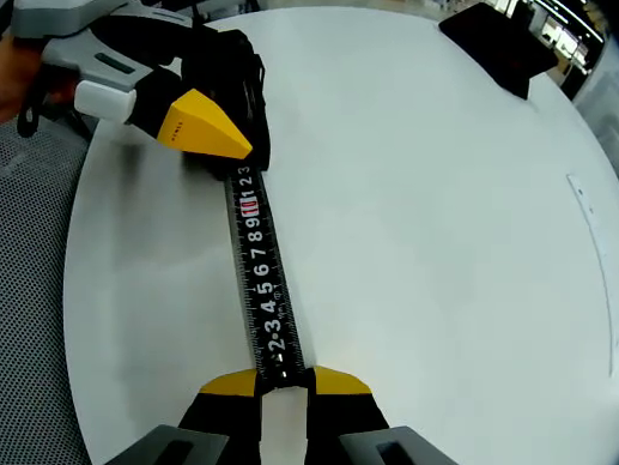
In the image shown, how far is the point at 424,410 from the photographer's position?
11.4cm

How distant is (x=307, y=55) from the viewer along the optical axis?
23.6 centimetres

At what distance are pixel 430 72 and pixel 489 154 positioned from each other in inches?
5.08

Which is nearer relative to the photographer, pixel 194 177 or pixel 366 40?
pixel 194 177

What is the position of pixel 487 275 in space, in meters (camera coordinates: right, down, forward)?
(0.129, 0.029, 0.148)

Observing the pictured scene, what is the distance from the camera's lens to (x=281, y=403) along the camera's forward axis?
0.380ft

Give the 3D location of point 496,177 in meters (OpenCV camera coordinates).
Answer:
(0.171, -0.051, 0.181)

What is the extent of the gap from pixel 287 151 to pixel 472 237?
150 millimetres

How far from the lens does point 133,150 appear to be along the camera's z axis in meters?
0.183

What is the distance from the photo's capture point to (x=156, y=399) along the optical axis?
0.109 meters

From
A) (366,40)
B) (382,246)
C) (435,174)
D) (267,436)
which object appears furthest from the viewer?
(366,40)

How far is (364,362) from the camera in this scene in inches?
4.99

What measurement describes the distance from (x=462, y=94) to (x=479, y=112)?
31 mm

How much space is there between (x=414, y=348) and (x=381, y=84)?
0.234 m

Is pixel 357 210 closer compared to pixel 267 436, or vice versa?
pixel 267 436

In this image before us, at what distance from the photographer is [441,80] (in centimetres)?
23.4

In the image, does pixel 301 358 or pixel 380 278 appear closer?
pixel 301 358

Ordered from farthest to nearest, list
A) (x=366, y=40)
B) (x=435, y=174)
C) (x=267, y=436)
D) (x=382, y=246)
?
(x=366, y=40) > (x=435, y=174) > (x=382, y=246) > (x=267, y=436)

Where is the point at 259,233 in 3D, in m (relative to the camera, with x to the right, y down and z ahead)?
(-0.026, 0.000, 0.131)

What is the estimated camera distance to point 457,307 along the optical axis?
0.139m

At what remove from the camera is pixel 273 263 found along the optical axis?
0.408 feet

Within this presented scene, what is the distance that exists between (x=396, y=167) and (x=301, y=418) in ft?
0.583

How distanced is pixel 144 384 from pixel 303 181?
0.172 meters
